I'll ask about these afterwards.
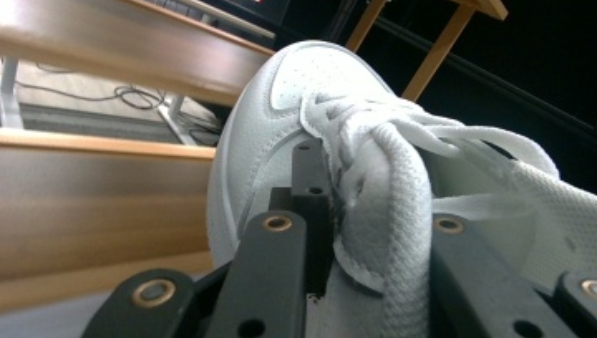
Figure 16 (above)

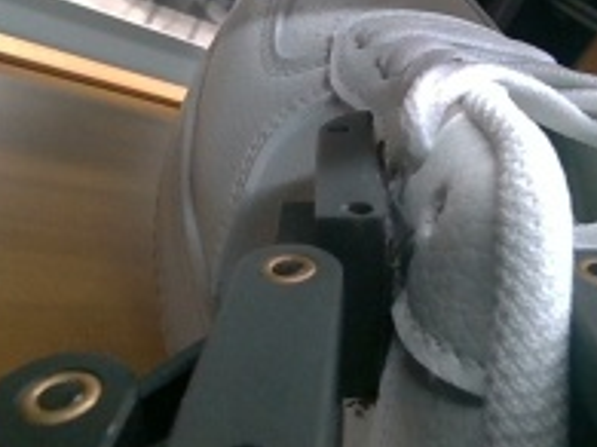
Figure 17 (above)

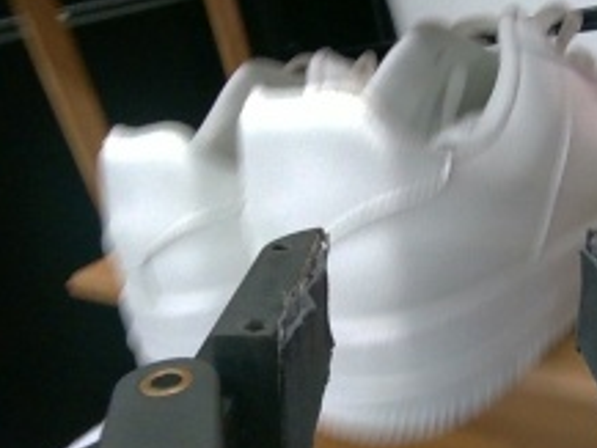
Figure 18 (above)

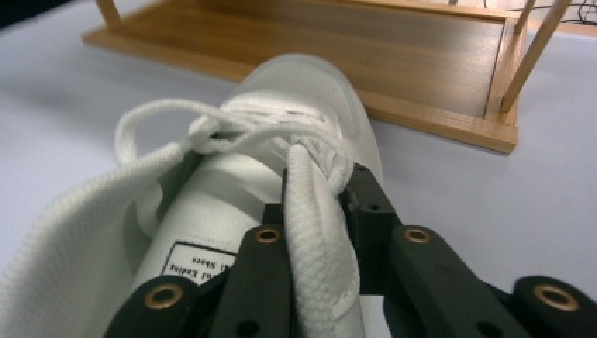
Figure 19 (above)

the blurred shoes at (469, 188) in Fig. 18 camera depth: 175 millimetres.
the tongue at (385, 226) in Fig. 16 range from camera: 79 millimetres.
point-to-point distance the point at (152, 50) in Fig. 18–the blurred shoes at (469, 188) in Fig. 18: 1389 millimetres.
